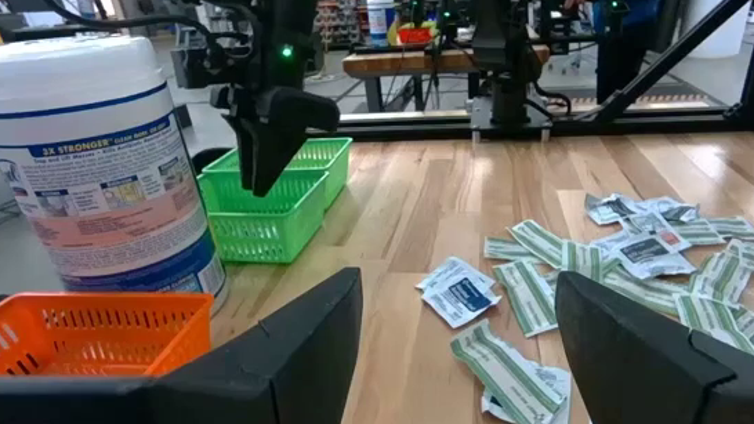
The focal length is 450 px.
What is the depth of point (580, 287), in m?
0.10
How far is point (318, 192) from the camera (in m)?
0.47
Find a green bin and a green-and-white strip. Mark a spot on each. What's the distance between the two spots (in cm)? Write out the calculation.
Green bin: at (265, 227), depth ≈ 41.1 cm
Green-and-white strip: at (529, 401), depth ≈ 27.4 cm
Gap in the image plane ≈ 23.6 cm
Depth gap = 41.1 − 27.4 = 13.7 cm
Straight-line distance = √(gap in the image plane² + depth gap²) = √(23.6² + 13.7²) = 27.3 cm
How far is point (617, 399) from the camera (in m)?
0.08
